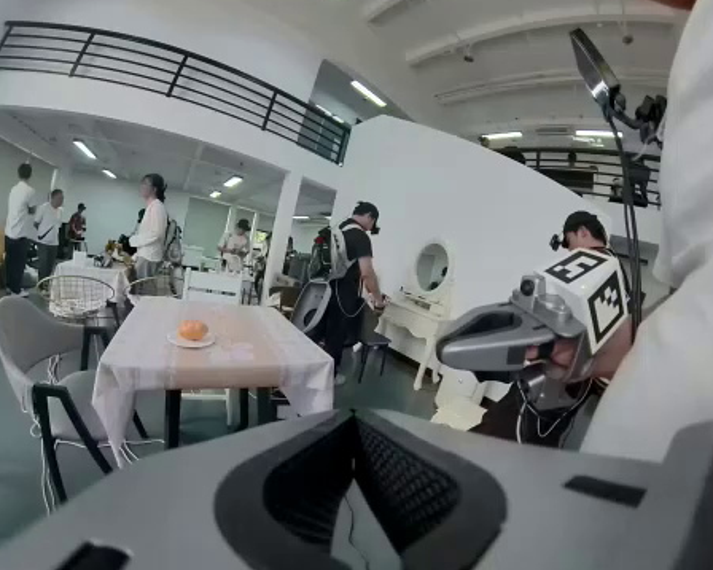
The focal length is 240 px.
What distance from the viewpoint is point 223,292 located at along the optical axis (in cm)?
142.3

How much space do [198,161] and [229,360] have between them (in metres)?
4.678

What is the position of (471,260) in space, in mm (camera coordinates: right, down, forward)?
(1241, -271, 2436)

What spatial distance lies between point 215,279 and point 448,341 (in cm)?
154.5

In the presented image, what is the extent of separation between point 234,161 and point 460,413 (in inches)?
186.17

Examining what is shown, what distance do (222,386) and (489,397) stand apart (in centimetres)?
226.5

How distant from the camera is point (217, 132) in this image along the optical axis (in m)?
2.811

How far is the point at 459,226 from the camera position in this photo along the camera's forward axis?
2.577 metres

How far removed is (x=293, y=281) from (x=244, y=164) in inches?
96.21

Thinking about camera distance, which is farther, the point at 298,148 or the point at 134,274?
the point at 298,148

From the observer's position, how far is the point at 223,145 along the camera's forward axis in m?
2.925

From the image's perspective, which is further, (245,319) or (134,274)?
(134,274)

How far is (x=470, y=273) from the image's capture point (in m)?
2.433

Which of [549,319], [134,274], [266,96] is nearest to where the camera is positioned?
[549,319]

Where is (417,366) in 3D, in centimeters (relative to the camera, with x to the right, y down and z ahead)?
(73.8, 98.5, 274.4)

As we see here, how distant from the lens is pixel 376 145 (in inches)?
145.75

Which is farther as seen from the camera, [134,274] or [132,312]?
[134,274]

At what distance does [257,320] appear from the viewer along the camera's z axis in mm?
1032

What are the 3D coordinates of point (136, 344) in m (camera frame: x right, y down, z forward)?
(-0.614, 0.162, 0.517)

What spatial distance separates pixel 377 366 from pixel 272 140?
3.661m

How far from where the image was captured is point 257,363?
650 millimetres

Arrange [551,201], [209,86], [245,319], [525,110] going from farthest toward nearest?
[525,110] → [209,86] → [551,201] → [245,319]

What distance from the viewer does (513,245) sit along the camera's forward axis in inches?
84.07
